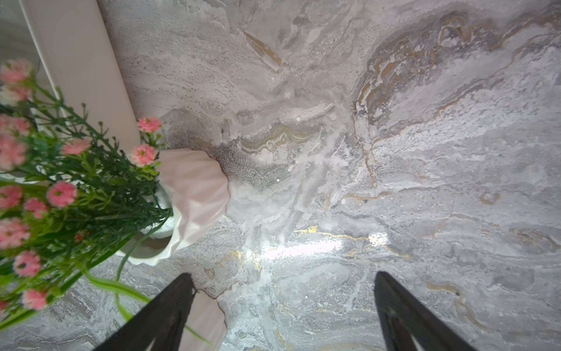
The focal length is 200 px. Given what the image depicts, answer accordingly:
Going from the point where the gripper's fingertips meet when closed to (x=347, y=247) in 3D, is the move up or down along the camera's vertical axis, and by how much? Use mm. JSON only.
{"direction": "down", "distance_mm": 23}

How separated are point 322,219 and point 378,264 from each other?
0.235ft

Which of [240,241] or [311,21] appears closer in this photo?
[311,21]

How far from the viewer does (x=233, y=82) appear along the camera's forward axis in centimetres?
20.6

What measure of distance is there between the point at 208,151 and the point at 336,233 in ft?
0.541

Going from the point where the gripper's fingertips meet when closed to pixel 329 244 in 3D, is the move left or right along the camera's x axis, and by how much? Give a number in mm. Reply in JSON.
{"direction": "right", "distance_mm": 52}

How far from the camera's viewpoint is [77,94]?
0.170 m

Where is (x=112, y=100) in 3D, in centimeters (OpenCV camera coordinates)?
(-17.4, -6.9, 20.3)

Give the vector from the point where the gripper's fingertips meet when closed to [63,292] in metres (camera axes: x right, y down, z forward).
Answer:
(-0.109, 0.005, 0.003)

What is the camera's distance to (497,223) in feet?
0.584

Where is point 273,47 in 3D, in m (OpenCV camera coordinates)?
(-0.007, -0.113, 0.193)

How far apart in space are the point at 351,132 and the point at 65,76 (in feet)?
0.832

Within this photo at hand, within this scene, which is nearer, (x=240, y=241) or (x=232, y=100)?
(x=232, y=100)

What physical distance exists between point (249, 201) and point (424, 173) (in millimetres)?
176

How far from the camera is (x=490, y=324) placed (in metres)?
0.192

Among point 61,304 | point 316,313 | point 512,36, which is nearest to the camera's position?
point 512,36

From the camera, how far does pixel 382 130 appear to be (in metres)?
0.185

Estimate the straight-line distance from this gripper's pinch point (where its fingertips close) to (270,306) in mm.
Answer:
178

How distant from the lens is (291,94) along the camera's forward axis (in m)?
0.196

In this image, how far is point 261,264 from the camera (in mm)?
234

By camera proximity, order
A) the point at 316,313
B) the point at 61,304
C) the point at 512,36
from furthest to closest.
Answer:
the point at 61,304, the point at 316,313, the point at 512,36

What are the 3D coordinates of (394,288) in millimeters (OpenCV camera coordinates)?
(50, 48, 87)

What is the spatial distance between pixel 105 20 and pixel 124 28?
26 millimetres

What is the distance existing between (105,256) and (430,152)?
10.31 inches

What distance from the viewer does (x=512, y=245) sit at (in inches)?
7.01

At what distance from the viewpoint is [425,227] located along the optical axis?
0.191 meters
